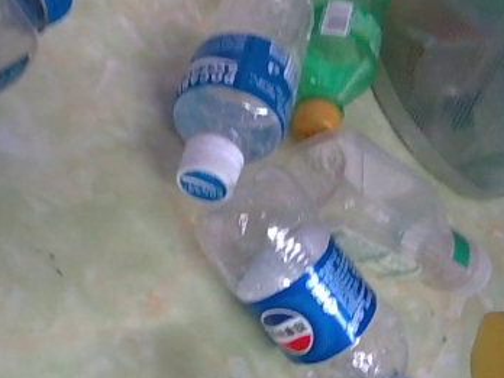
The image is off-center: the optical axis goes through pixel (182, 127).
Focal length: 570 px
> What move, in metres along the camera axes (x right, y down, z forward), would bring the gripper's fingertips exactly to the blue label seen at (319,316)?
(0.062, 0.058, 0.168)
